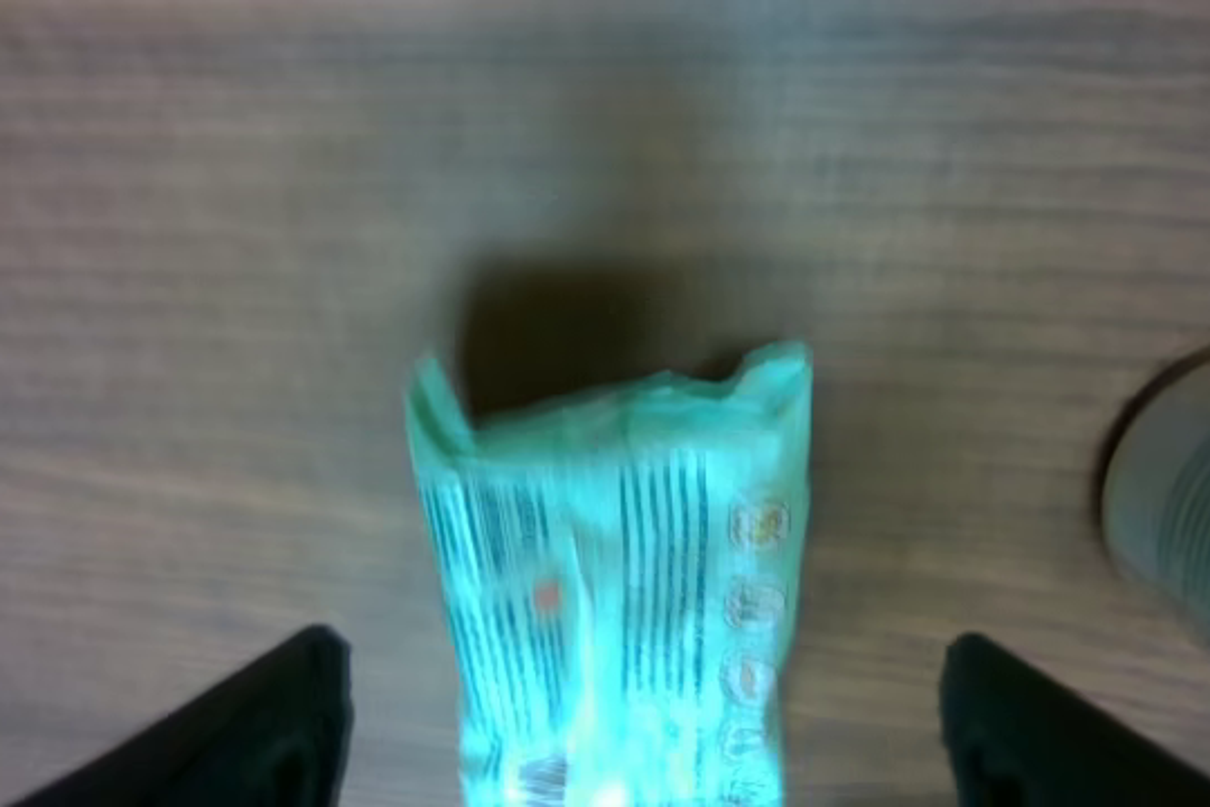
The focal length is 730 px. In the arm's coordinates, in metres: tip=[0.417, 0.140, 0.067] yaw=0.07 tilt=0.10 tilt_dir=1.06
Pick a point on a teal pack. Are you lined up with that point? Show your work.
Teal pack: pixel (617, 503)
Where the gripper would land: (655, 565)
Error right in the picture ≈ -0.006 m
Error up in the picture ≈ 0.010 m
Picture right, in the arm's axes = (cos(yaw), sin(yaw)) = (cos(0.07), sin(0.07)) = (0.998, 0.070)
Picture up, in the arm's axes = (-sin(yaw), cos(yaw)) = (-0.070, 0.998)
Move = error right × picture right + error up × picture up = -0.006 × (0.998, 0.070) + 0.010 × (-0.070, 0.998) = (-0.007, 0.010) m
Target = tip + move = (0.417, 0.140) + (-0.007, 0.010) = (0.410, 0.150) m
Distance to move = √((-0.007)² + 0.010²) = 0.012 m
Lined up (within 0.02 m)? 0.012 < 0.02, so yes
